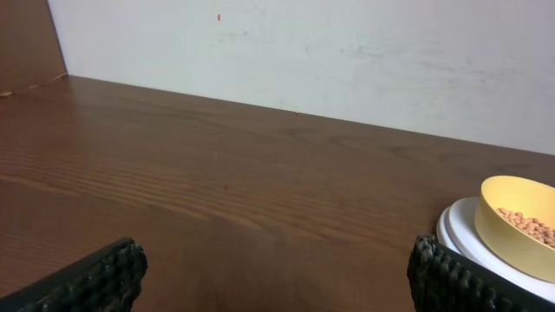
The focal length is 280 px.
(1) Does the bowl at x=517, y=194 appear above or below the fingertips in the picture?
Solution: above
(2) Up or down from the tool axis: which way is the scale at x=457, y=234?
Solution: down
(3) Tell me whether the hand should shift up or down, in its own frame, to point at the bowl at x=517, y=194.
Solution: down
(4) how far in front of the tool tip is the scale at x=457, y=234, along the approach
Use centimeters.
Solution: 16.4
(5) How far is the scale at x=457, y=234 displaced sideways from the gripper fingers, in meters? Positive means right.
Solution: +0.193
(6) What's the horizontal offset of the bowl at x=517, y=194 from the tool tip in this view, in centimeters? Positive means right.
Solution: +27.5
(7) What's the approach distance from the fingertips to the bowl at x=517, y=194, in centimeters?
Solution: 20.1
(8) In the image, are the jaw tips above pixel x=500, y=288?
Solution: yes
